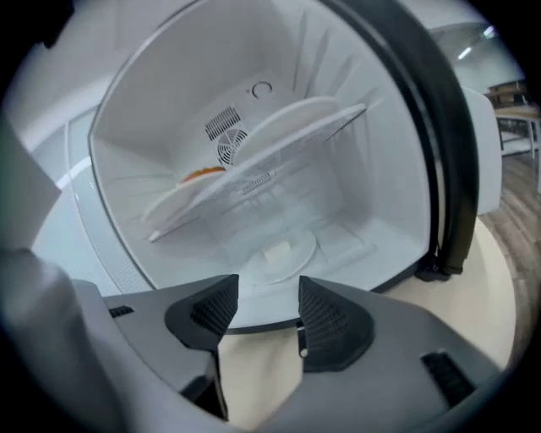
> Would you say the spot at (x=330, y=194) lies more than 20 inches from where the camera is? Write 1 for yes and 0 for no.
0
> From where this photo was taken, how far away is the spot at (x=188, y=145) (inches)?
10.6 inches.
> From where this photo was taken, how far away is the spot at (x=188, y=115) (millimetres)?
I'd say 228 millimetres.
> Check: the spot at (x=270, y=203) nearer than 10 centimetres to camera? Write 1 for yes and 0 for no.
0
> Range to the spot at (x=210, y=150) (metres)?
I'd say 0.272 metres.
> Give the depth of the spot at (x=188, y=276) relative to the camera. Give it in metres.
0.204 metres or so.
